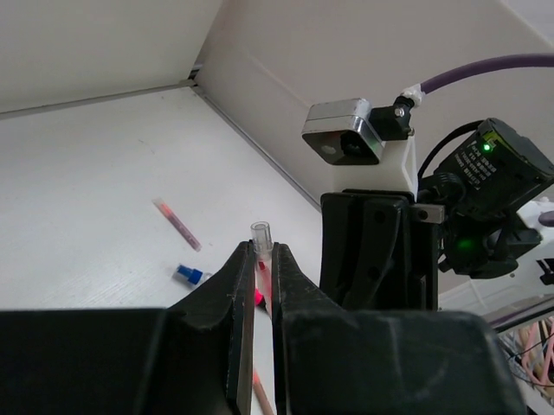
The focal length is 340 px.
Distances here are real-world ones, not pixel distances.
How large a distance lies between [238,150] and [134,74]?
11.06 inches

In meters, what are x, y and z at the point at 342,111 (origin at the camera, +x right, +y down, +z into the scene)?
(0.036, -0.058, 0.196)

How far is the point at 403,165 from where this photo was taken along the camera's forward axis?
20.3 centimetres

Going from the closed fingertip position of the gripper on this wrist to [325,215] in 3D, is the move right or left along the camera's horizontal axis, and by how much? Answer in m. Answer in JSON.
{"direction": "right", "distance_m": 0.036}

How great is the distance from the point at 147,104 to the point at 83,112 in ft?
0.493

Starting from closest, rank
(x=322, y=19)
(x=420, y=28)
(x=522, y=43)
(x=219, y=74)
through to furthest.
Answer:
1. (x=522, y=43)
2. (x=420, y=28)
3. (x=322, y=19)
4. (x=219, y=74)

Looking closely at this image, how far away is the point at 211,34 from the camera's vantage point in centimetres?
88.7

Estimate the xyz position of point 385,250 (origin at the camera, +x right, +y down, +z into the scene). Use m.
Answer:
(0.060, 0.022, 0.193)

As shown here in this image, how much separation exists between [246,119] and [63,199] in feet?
1.797

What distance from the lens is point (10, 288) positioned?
41.0 centimetres

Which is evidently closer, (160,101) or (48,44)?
(48,44)

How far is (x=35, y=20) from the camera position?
48.7 centimetres

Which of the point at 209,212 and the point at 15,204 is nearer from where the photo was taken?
the point at 15,204

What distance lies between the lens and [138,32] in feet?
2.132

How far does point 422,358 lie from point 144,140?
28.69 inches

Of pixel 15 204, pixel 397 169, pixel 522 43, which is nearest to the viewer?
pixel 397 169

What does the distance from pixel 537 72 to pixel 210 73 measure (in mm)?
754

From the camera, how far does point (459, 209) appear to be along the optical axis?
0.254 meters

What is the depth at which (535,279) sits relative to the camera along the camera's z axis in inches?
18.30

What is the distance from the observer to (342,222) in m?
0.212

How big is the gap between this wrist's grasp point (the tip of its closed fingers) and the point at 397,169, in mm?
104

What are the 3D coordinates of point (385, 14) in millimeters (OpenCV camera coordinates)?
(217, -405, 685)

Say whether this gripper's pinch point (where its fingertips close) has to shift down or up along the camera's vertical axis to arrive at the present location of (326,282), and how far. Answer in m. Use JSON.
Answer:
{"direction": "down", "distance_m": 0.027}

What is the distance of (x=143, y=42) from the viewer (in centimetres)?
68.0

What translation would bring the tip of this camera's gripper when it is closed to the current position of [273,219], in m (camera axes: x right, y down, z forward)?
(-0.008, -0.001, 0.599)

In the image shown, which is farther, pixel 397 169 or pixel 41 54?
pixel 41 54

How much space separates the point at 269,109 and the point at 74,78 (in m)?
0.451
